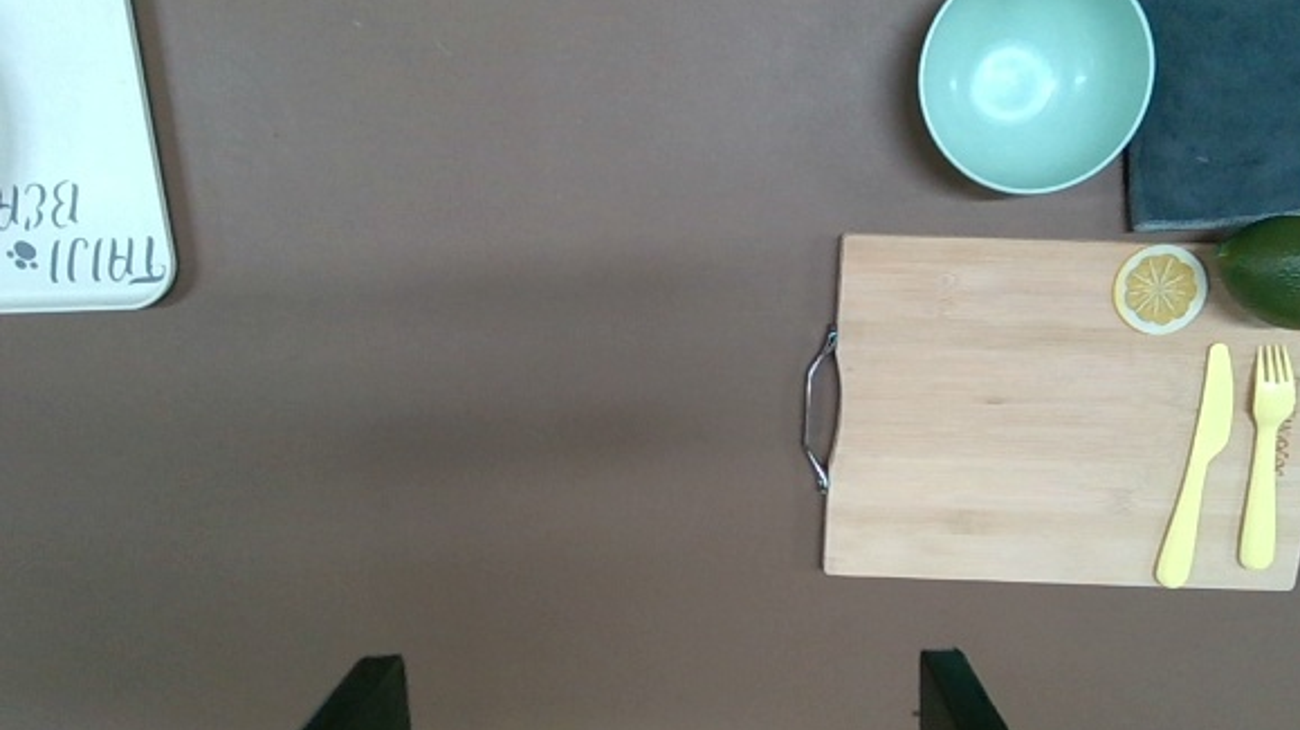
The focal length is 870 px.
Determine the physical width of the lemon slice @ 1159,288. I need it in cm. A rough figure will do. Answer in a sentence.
The real-world width of the lemon slice @ 1159,288 is close to 6 centimetres.
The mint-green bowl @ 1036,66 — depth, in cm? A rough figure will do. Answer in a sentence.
Seen from the camera, the mint-green bowl @ 1036,66 lies at a depth of 53 centimetres.
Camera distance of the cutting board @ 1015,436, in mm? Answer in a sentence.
In camera coordinates, the cutting board @ 1015,436 has a depth of 581 millimetres.
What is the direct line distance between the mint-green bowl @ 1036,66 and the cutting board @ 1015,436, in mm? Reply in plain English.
Straight-line distance, the mint-green bowl @ 1036,66 to the cutting board @ 1015,436: 238 millimetres.
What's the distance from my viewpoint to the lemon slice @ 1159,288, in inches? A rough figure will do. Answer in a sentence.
The estimated depth of the lemon slice @ 1159,288 from the camera is 22 inches.
